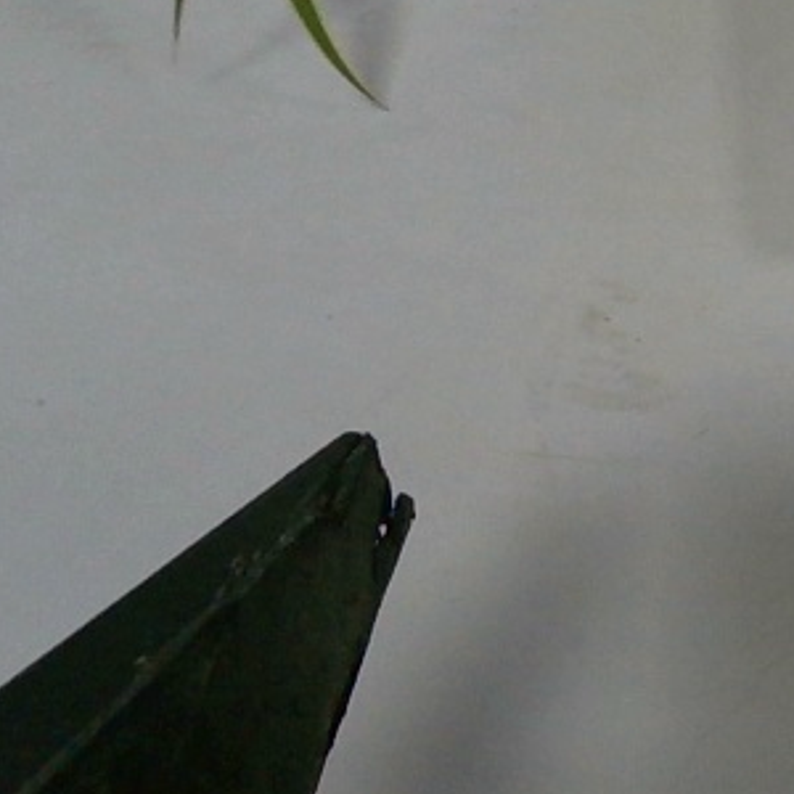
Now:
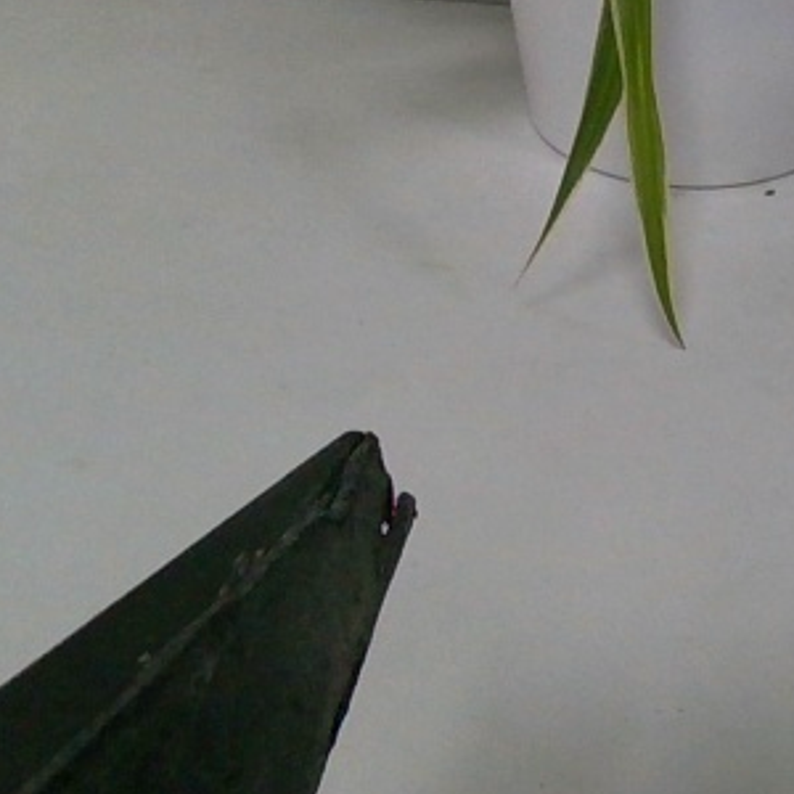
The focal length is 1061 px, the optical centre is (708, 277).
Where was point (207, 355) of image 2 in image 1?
out of view
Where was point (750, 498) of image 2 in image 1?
[437, 277]
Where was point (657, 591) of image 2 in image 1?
[314, 399]
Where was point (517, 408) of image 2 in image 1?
[182, 204]
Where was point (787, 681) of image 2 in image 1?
[448, 485]
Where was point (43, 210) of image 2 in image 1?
out of view
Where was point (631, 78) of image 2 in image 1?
out of view
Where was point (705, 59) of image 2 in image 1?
out of view
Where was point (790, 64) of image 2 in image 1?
out of view
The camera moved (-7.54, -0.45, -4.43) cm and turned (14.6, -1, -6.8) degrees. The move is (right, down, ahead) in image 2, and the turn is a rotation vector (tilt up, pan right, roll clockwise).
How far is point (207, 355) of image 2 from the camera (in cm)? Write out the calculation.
Same point in image 1: out of view, so can't triangulate
Depth by eye ≈ 32.9 cm
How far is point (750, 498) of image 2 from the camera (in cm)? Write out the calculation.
Same point in image 1: (437, 277)
Lens distortion: small
Without the rotation = (437, 277) rotated by (-14.6, 1, 6.8) degrees = (435, 520)
Shift in x = 435 - 750 = -315 px
Pixels from centre = 435 - 708 = -273 px
Depth = (focal length * move right - pixels from centre * move ahead) / shift = (1061 * (-7.54) - (-273) * (-4.43)) / (-315) = (-7999.94 - 1209.39) / (-315) = -9209.33 / (-315) = 29.2 cm
